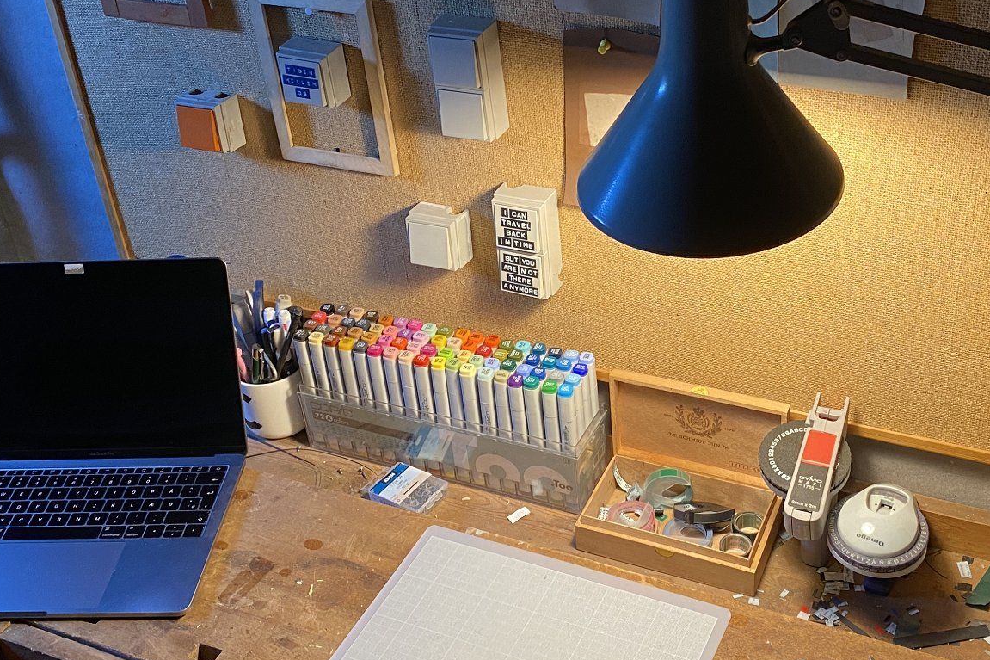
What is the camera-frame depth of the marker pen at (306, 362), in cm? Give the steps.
Edge pixels: (309, 332), (309, 393)
Physical size parallel to the image plane ≈ 8.5 cm
Size in pixels = 393 − 332 = 61 px
Focal length ≈ 1210 px
Distance = focal length × physical size / size in pixels = 1210 × 8.5 / 61 = 168.6 cm
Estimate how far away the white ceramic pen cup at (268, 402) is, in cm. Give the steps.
Edge pixels: (268, 382), (277, 439)
Physical size parallel to the image plane ≈ 8.2 cm
Size in pixels = √((277 − 268)² + (439 − 382)²) = 58 px
Distance = focal length × physical size / size in pixels = 1210 × 8.2 / 58 = 171.1 cm
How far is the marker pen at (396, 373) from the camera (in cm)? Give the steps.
Edge pixels: (393, 337), (402, 413)
Physical size parallel to the image plane ≈ 10.4 cm
Size in pixels = √((402 − 393)² + (413 − 337)²) = 77 px
Distance = focal length × physical size / size in pixels = 1210 × 10.4 / 77 = 163.4 cm
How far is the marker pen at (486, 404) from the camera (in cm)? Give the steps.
Edge pixels: (486, 364), (486, 433)
Physical size parallel to the image plane ≈ 9.1 cm
Size in pixels = 433 − 364 = 69 px
Distance = focal length × physical size / size in pixels = 1210 × 9.1 / 69 = 159.6 cm
